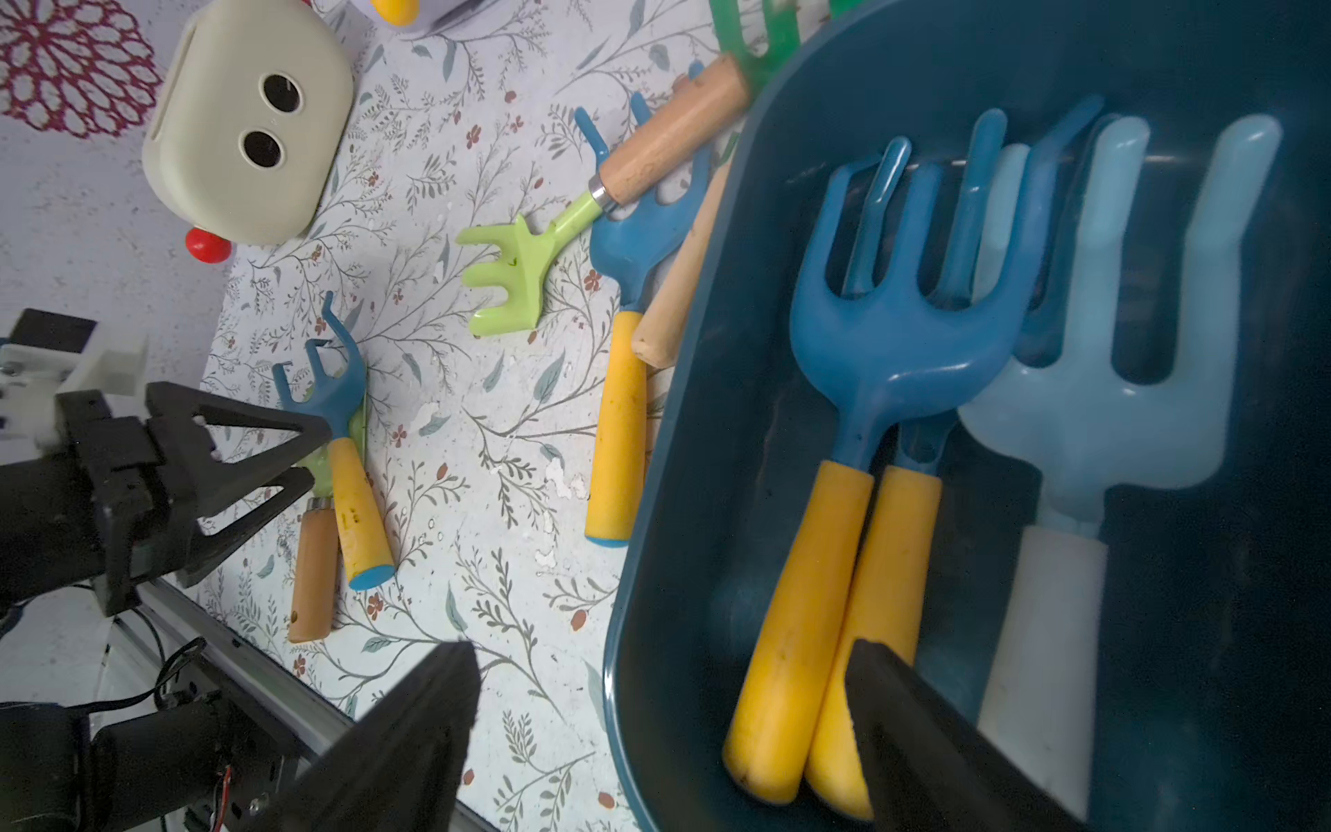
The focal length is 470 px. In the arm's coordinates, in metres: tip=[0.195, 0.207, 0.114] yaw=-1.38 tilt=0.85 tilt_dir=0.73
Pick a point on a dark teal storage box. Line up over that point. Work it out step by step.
Dark teal storage box: pixel (1213, 708)
Spot straight below the gripper: (772, 618)
Error right in the image ≈ 0.109 m
Error up in the image ≈ -0.015 m
Image right, in the arm's axes = (cos(yaw), sin(yaw)) = (cos(-1.38), sin(-1.38)) = (0.190, -0.982)
Image up, in the arm's axes = (-sin(yaw), cos(yaw)) = (0.982, 0.190)
Move = error right × image right + error up × image up = 0.109 × (0.190, -0.982) + (-0.015) × (0.982, 0.190) = (0.006, -0.110) m
New position = tip + move = (0.195, 0.207) + (0.006, -0.110) = (0.201, 0.097) m
Distance to move = √(0.006² + (-0.110)²) = 0.110 m
Lined up already (within 0.02 m)? 0.110 ≥ 0.02, so no
